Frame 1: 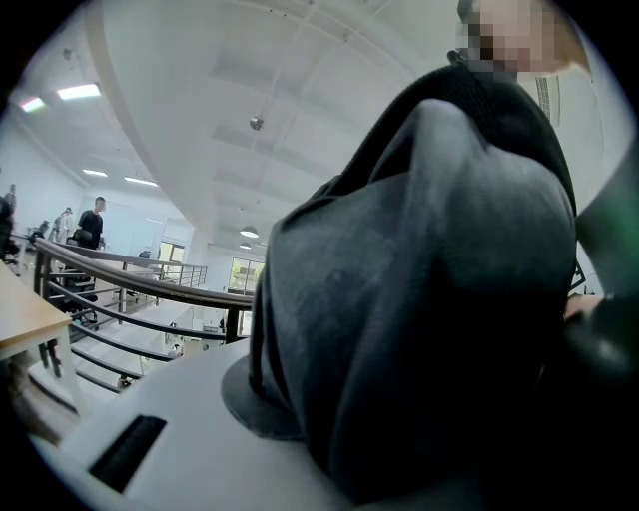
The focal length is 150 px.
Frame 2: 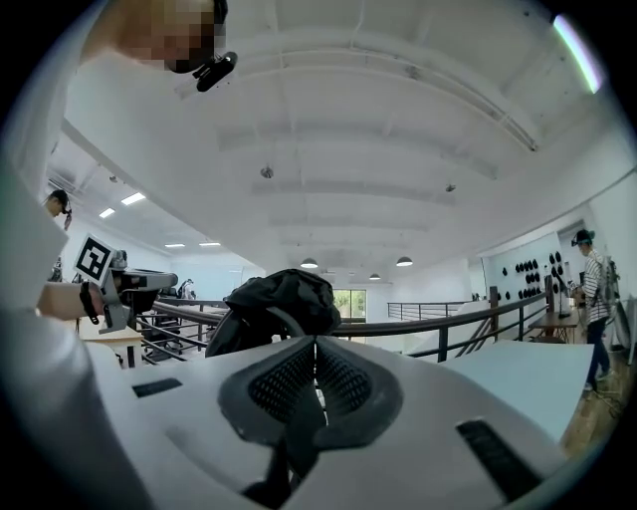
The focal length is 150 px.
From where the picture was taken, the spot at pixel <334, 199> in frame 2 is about 3.6 m away.
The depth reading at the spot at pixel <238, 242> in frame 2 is 3.4 m.
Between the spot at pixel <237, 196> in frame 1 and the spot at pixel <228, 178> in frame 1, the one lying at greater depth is the spot at pixel <237, 196> in frame 1.
